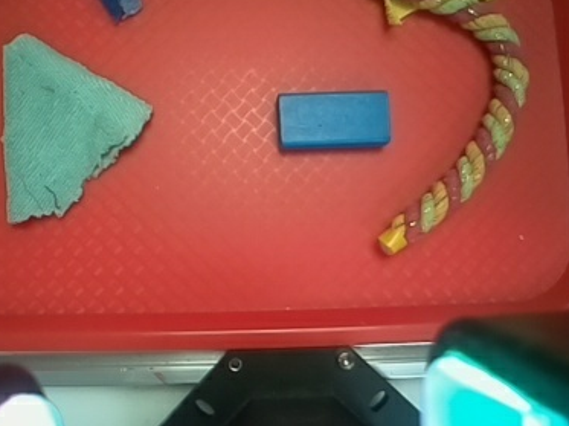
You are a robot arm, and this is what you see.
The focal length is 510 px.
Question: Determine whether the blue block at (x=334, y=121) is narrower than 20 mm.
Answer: No.

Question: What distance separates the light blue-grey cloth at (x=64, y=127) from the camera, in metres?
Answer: 0.288 m or so.

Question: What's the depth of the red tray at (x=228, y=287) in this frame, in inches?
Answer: 11.3 in.

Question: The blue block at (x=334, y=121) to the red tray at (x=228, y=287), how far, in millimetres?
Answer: The distance is about 111 mm.

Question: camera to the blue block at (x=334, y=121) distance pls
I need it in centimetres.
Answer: It's 27.7 cm away.

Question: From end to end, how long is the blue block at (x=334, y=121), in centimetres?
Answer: close to 6.2 cm

